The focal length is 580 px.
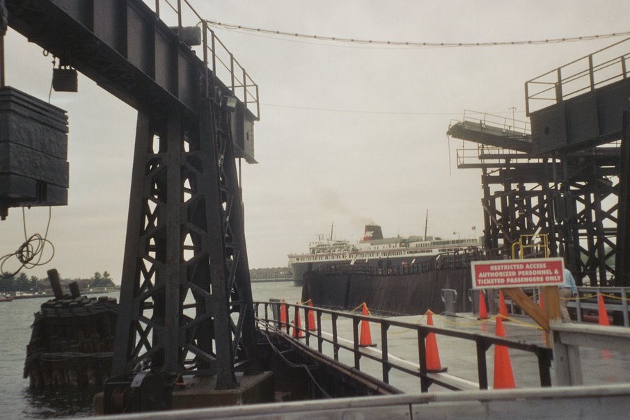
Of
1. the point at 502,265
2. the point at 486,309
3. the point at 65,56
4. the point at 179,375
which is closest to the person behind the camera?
the point at 502,265

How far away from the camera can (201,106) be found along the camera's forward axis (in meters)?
11.6

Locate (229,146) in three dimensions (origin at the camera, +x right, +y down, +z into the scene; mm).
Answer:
(-1849, -1378, 12665)

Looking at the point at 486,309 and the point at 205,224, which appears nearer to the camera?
the point at 205,224

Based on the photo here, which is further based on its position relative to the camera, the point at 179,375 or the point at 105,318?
the point at 105,318

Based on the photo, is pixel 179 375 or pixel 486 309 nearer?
pixel 179 375

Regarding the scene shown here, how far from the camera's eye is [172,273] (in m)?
10.5

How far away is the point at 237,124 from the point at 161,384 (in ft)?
27.0

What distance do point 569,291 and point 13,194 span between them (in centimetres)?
1394

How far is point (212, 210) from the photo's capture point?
1081 centimetres

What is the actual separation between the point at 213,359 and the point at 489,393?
8.73 meters

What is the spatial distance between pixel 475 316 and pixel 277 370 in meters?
9.12

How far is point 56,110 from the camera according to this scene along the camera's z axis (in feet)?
14.2

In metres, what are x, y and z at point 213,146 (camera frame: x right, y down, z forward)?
(-1.93, -1.21, 11.13)

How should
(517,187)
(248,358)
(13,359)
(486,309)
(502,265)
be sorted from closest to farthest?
(502,265)
(248,358)
(486,309)
(517,187)
(13,359)

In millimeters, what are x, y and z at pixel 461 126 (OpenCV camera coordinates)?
(8405, -4761, 33198)

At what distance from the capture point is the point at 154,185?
11.6 metres

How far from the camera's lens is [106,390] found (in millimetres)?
9086

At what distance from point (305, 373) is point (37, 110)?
9546 millimetres

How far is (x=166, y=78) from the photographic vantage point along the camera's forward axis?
10563 millimetres

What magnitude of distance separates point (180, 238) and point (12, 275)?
528 cm

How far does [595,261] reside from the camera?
2369 centimetres

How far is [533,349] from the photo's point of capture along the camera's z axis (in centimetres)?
429
